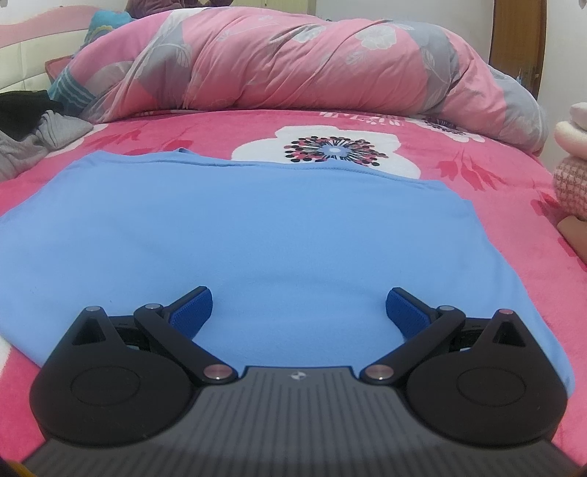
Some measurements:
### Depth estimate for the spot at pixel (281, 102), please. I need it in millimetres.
526 millimeters.

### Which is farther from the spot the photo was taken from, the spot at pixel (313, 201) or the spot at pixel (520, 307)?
The spot at pixel (313, 201).

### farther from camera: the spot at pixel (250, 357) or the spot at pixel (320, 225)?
The spot at pixel (320, 225).

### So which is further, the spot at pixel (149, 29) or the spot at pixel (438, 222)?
The spot at pixel (149, 29).

